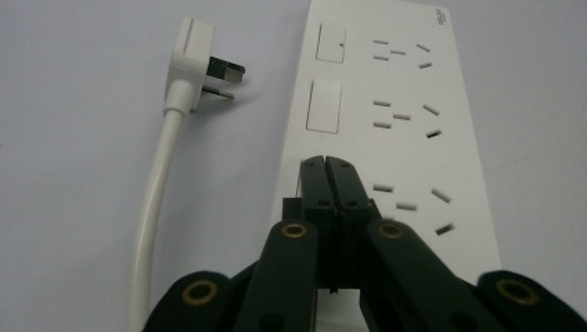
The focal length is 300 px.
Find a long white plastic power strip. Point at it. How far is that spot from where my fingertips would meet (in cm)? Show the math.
Where the fingertips would meet: at (319, 186), depth ≈ 11.4 cm
Long white plastic power strip: at (380, 115), depth ≈ 13.7 cm
Ahead = object depth - fingertip depth = 13.7 - 11.4 = 2.3 cm
Right of the fingertips ≈ 3.0 cm
Down from the fingertips ≈ -3.1 cm
Distance = √(ahead² + right² + down²) = √(2.3² + 3.0² + (-3.1)²) = 4.9 cm
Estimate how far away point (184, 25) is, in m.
0.14
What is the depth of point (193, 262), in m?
0.12
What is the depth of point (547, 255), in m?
0.14
